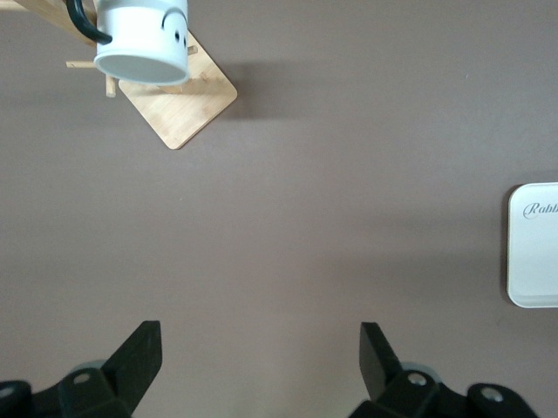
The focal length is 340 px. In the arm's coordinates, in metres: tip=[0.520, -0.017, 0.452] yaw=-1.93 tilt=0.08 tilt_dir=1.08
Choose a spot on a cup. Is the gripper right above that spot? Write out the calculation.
Cup: at (140, 35)
Spot straight below the gripper: (295, 227)
Gap right in the picture ~ -0.132 m
Gap up in the picture ~ 0.220 m
Picture right, in the arm's axes = (cos(yaw), sin(yaw)) = (cos(-1.93), sin(-1.93)) = (-0.352, -0.936)
Picture up, in the arm's axes = (-sin(yaw), cos(yaw)) = (0.936, -0.352)
Move = gap right * picture right + gap up * picture up = -0.132 * (-0.352, -0.936) + 0.220 * (0.936, -0.352) = (0.252, 0.046) m
New position = tip + move = (0.520, -0.017) + (0.252, 0.046) = (0.772, 0.029) m
Length of the move = sqrt(0.252**2 + 0.046**2) = 0.256 m
Lined up (within 0.02 m)? 0.256 >= 0.02, so no
